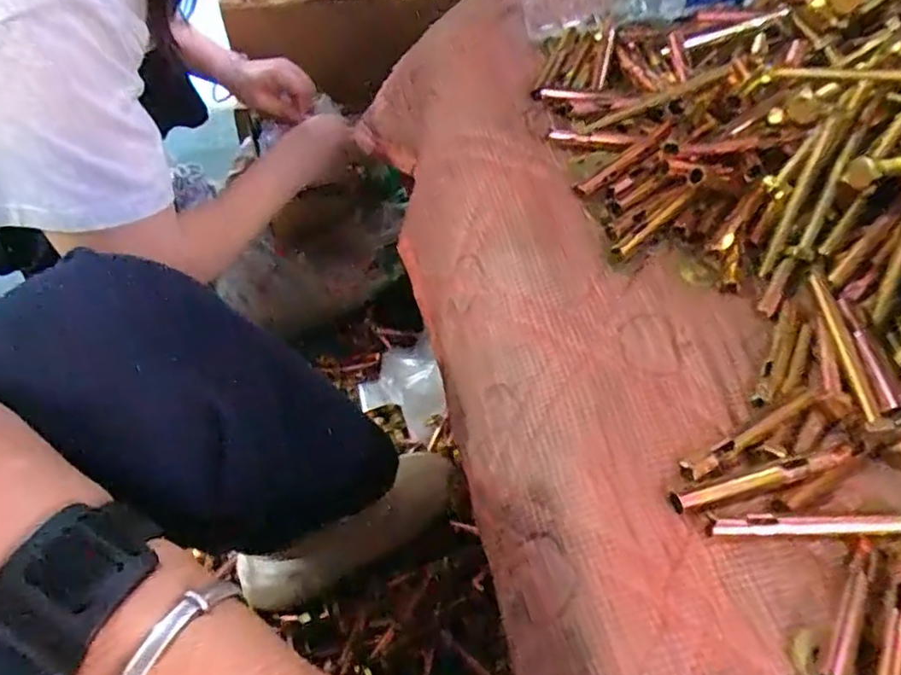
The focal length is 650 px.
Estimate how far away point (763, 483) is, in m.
0.308
